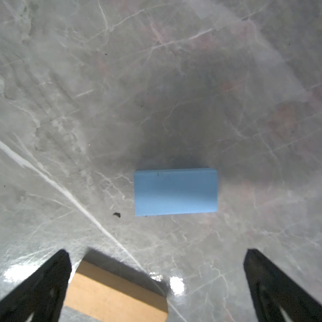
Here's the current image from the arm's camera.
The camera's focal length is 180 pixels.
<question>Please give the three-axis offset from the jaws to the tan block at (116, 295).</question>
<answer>2.8 cm to the left, 5.6 cm down, 1.5 cm forward.</answer>
